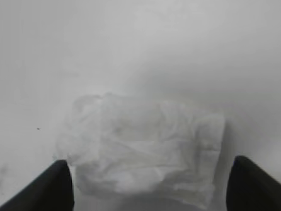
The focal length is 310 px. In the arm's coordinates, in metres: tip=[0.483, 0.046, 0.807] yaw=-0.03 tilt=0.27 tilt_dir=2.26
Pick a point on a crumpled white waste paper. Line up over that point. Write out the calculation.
Crumpled white waste paper: pixel (143, 146)
Going straight down, the gripper lands at: (153, 177)
Gap right in the picture ~ -0.004 m
Gap up in the picture ~ 0.011 m
Picture right, in the arm's axes = (cos(yaw), sin(yaw)) = (cos(-0.03), sin(-0.03)) = (1.000, -0.030)
Picture up, in the arm's axes = (-sin(yaw), cos(yaw)) = (0.030, 1.000)
Move = gap right * picture right + gap up * picture up = -0.004 * (1.000, -0.030) + 0.011 * (0.030, 1.000) = (-0.004, 0.011) m
New position = tip + move = (0.483, 0.046) + (-0.004, 0.011) = (0.479, 0.057) m
Distance to move = sqrt((-0.004)**2 + 0.011**2) = 0.012 m
Lined up before the move (within 0.02 m)? 0.012 < 0.02, so yes
